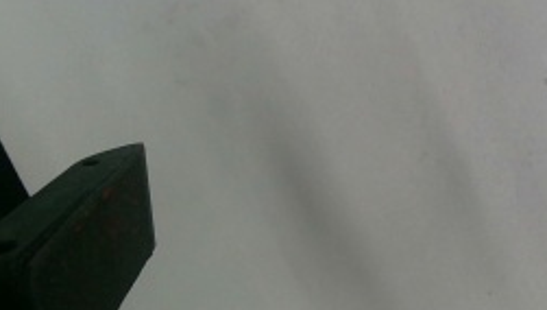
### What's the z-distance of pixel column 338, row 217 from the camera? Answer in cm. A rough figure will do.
roughly 15 centimetres

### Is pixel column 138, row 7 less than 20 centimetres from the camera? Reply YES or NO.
YES

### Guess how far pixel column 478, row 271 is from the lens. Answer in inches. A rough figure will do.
roughly 6 inches

